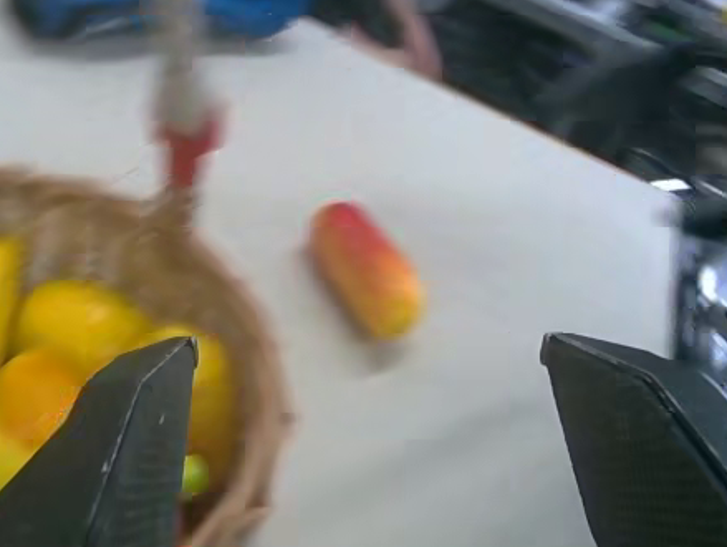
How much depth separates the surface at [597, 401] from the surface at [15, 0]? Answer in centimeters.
Roughly 45.5 centimetres

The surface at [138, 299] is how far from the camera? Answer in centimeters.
Roughly 29.5 centimetres

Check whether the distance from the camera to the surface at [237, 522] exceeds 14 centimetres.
Yes

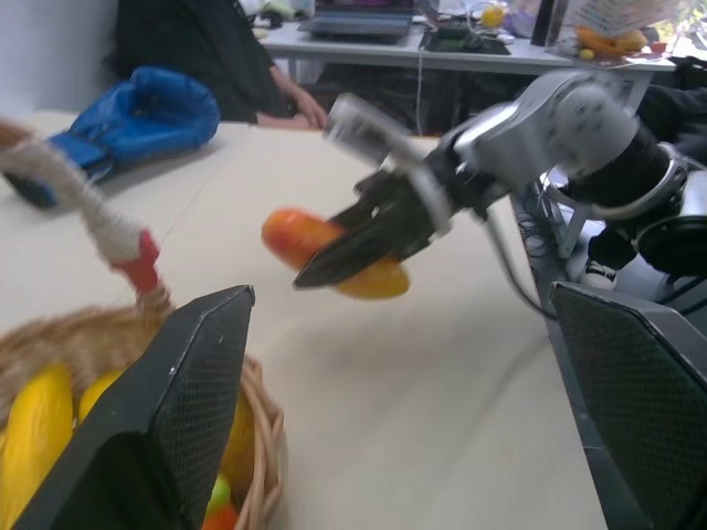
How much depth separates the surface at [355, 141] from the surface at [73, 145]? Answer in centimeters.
Roughly 27.8 centimetres

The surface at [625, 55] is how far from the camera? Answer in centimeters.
Roughly 104.6 centimetres

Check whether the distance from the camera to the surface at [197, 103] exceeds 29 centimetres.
Yes

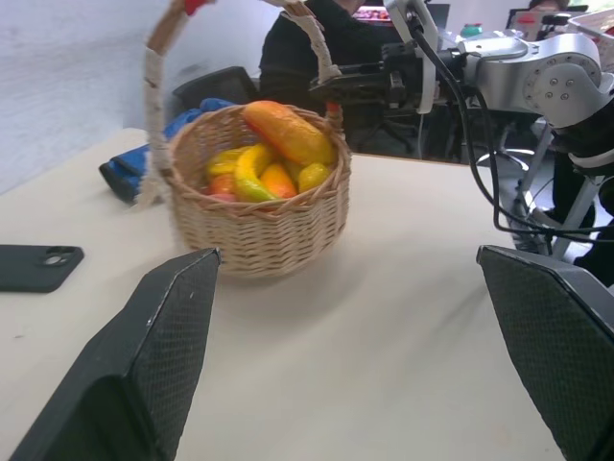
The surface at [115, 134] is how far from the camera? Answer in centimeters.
Roughly 81.6 centimetres

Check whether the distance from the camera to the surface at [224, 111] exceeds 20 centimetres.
Yes

